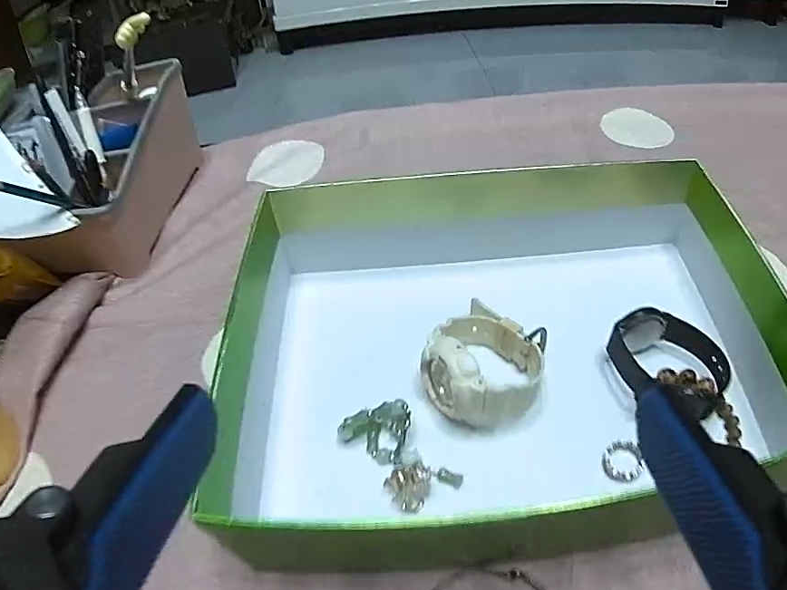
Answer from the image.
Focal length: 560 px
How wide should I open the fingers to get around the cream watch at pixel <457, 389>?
Roughly 6 cm.

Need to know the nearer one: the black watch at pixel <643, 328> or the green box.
The black watch is closer to the camera.

